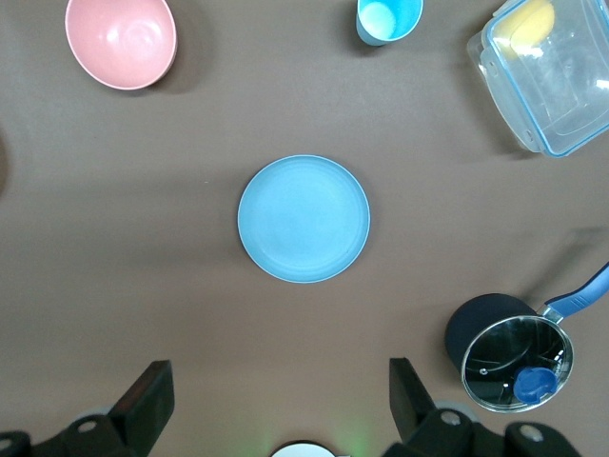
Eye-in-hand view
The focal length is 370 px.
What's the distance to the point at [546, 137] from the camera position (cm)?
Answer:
Roughly 49.1 cm.
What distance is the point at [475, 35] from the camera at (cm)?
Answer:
Looks like 50.6 cm.
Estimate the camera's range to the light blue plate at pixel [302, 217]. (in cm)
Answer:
It's roughly 58.2 cm from the lens.
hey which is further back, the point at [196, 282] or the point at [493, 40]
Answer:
The point at [196, 282] sits farther back.
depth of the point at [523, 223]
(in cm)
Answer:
Around 59.0 cm.
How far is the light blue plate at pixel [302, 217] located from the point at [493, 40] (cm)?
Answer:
Looks like 35.0 cm.
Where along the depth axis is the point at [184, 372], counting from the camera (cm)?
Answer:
Looks like 64.5 cm.
